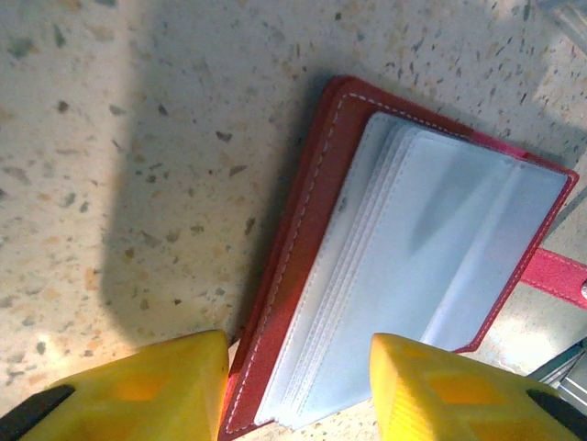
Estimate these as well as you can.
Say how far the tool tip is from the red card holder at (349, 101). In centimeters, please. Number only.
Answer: 6
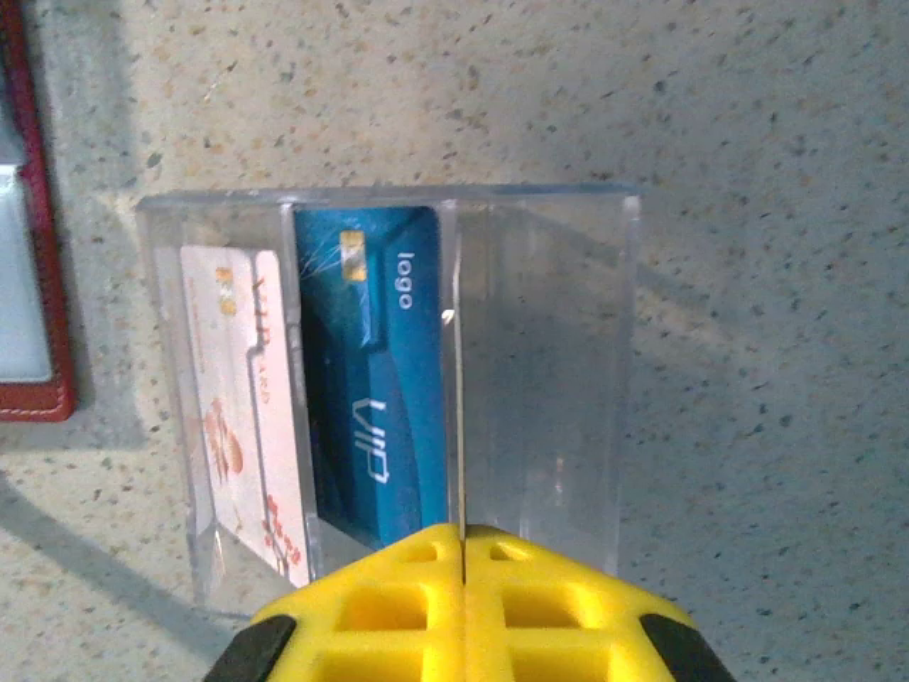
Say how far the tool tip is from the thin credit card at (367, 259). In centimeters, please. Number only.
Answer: 6
